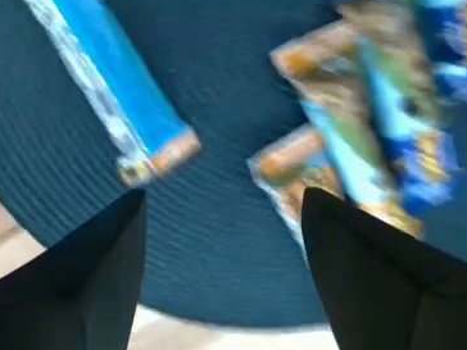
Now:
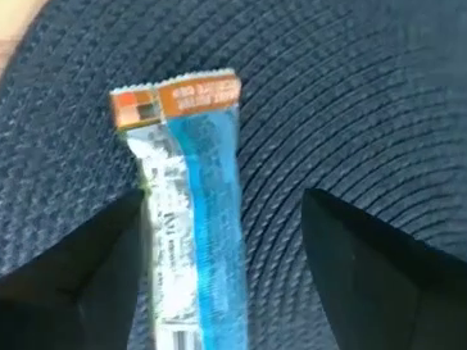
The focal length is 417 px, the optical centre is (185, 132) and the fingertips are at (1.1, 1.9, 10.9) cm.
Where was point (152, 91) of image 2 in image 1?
out of view
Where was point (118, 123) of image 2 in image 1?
out of view
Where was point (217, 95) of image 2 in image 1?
out of view
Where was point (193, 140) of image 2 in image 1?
out of view
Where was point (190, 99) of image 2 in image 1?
out of view
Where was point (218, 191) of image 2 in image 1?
out of view
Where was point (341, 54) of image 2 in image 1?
out of view
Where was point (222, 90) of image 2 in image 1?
out of view
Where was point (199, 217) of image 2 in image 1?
[61, 3]
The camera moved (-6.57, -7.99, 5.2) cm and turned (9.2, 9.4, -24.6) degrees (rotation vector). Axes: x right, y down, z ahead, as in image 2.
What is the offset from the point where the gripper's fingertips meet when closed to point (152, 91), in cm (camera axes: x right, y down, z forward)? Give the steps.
Same point in image 1: out of view, so can't triangulate
Estimated depth ≈ 13.7 cm
Right of the camera = (x - centre x) · depth / focal length = (152 - 185) · 13.7 / 417 = -1.1 cm
Down from the camera = (y - centre y) · depth / focal length = (91 - 132) · 13.7 / 417 = -1.3 cm
From the fingertips = (right, down, depth) - fingertips = (-1.1, -1.3, 13.7) - (1.1, 1.9, 10.9) = (-2.2, -3.2, 2.8) cm
Between the fingers? no
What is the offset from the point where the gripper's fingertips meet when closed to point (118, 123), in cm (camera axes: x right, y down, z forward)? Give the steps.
Same point in image 1: out of view, so can't triangulate
Estimated depth ≈ 13.3 cm
Right of the camera = (x - centre x) · depth / focal length = (118 - 185) · 13.3 / 417 = -2.1 cm
Down from the camera = (y - centre y) · depth / focal length = (123 - 132) · 13.3 / 417 = -0.3 cm
From the fingertips = (right, down, depth) - fingertips = (-2.1, -0.3, 13.3) - (1.1, 1.9, 10.9) = (-3.2, -2.2, 2.4) cm
Between the fingers? no
